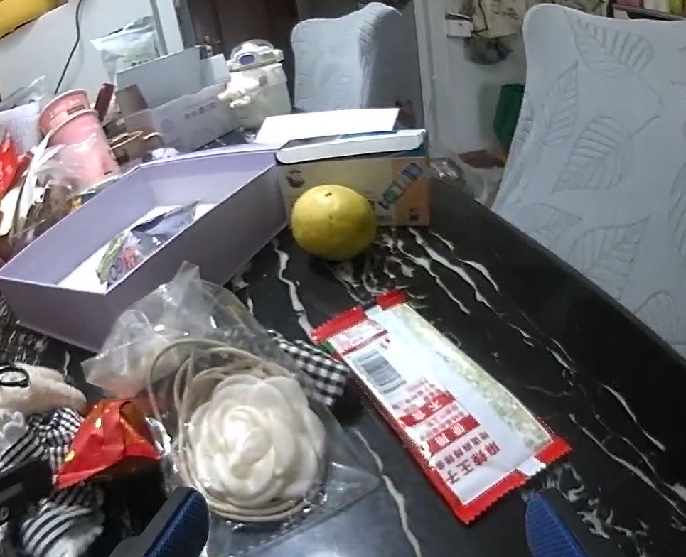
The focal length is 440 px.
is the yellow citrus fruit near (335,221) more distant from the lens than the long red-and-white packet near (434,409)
Yes

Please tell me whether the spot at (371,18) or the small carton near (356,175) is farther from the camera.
The spot at (371,18) lies farther out.

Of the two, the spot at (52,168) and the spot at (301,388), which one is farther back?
It's the spot at (52,168).

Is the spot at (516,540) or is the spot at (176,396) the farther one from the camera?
Looks like the spot at (176,396).

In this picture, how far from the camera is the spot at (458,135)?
Somewhere near 2131 mm.

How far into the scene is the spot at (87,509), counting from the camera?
150 mm or so.

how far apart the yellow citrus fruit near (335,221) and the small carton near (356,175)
approx 63 mm

